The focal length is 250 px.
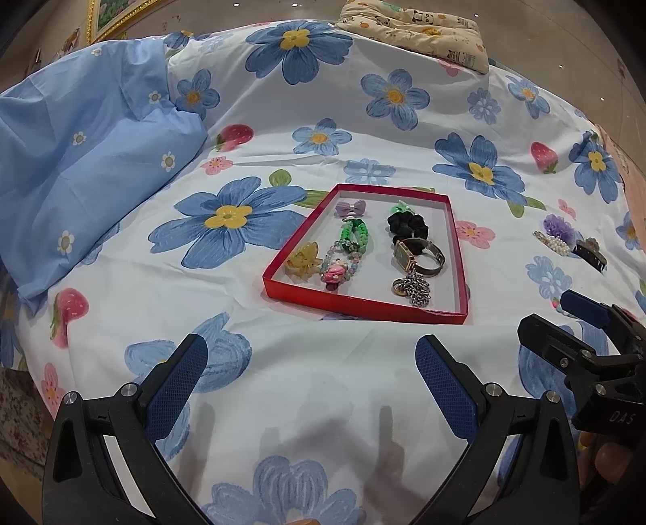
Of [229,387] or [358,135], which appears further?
[358,135]

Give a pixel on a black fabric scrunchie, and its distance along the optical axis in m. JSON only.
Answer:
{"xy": [407, 227], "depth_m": 0.337}

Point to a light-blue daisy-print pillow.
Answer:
[81,170]

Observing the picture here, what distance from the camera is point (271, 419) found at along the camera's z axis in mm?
126

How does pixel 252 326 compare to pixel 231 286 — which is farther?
pixel 231 286

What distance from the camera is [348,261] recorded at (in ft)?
1.020

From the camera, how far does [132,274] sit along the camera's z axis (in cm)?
29.2

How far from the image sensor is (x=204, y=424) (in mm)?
123

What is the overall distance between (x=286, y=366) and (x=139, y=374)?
0.136 meters

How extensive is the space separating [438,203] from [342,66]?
411 mm

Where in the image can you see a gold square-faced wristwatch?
(418,257)

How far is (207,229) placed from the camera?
15.00 inches

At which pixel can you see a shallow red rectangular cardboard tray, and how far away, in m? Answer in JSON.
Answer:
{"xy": [363, 304], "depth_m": 0.225}

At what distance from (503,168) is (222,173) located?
74.4 centimetres

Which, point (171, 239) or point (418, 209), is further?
point (418, 209)

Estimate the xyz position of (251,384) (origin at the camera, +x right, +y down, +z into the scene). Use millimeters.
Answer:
(-39, 77, 145)

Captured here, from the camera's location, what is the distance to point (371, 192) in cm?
44.6

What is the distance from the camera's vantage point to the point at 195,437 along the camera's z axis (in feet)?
0.379

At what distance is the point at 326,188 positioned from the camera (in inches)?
18.94

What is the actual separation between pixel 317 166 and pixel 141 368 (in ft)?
1.654

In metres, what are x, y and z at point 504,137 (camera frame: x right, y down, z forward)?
(0.553, -0.365, 0.479)

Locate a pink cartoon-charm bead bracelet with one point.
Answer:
[337,269]

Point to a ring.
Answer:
(397, 292)
